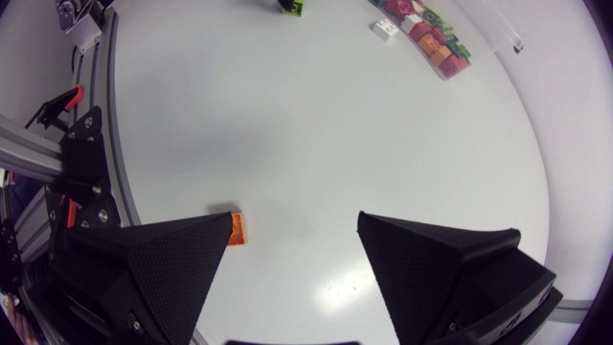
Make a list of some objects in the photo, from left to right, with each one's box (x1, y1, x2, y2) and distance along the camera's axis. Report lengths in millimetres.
orange toy brick: [227, 213, 245, 246], 204 mm
white toy brick: [373, 18, 398, 42], 283 mm
white toy brick: [400, 14, 422, 34], 285 mm
red toy brick: [409, 22, 432, 42], 273 mm
orange toy brick: [418, 34, 441, 57], 281 mm
green toy brick: [420, 7, 443, 27], 241 mm
orange toy brick: [430, 46, 451, 66], 262 mm
red toy brick: [430, 28, 448, 45], 253 mm
green toy brick: [437, 21, 455, 39], 227 mm
red toy brick: [439, 55, 468, 78], 261 mm

